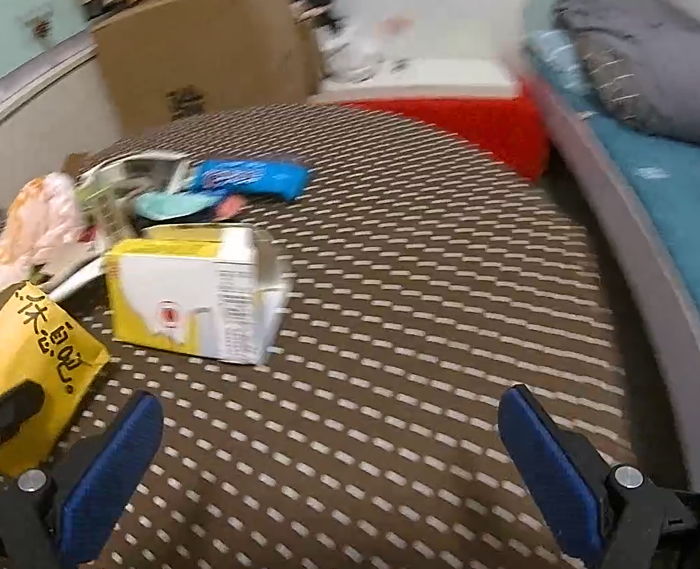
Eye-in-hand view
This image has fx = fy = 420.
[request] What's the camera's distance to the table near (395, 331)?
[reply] Its depth is about 0.209 metres.
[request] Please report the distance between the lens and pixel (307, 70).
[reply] 1.142 metres, roughly.
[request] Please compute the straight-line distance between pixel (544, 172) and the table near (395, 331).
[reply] Somewhere around 1.548 metres.
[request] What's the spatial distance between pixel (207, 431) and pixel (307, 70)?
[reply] About 1.203 metres, straight-line.
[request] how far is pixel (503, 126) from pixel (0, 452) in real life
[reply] About 1.432 metres, straight-line.
